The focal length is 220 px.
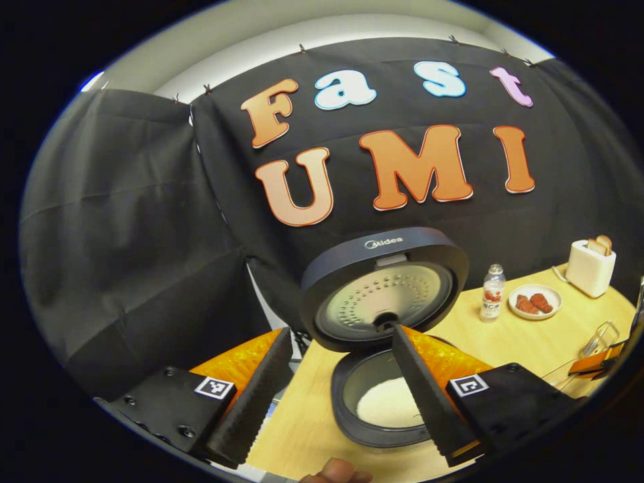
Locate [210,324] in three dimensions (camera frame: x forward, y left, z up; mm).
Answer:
(665, 420, -345)

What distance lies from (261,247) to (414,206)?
0.69 m

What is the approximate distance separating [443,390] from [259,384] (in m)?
0.08

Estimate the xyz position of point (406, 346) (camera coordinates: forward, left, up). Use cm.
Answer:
(10.8, -5.0, -7.2)

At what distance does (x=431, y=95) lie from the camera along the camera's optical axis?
0.52 m

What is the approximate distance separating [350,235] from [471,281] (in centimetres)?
52.7

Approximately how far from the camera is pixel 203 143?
0.85 m

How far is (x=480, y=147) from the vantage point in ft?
1.73

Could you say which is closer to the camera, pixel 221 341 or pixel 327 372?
pixel 327 372

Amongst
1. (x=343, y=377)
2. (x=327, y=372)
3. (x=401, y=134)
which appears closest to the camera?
(x=343, y=377)

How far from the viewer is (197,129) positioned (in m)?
0.84

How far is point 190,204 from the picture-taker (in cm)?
74.2

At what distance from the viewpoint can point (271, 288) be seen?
1029 millimetres

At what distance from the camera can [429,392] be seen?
0.06m

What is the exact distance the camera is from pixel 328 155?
71.0 cm

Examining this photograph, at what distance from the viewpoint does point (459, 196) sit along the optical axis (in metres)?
0.60

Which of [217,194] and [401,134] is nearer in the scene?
[401,134]

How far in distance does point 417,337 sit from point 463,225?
26.84 inches

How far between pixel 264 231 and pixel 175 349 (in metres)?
0.67

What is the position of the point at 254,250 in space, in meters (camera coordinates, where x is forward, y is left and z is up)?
(0.970, 0.317, -0.048)

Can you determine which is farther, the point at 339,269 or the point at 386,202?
the point at 386,202

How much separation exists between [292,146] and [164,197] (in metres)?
0.54

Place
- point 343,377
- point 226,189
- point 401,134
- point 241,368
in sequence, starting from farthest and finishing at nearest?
point 226,189, point 401,134, point 343,377, point 241,368
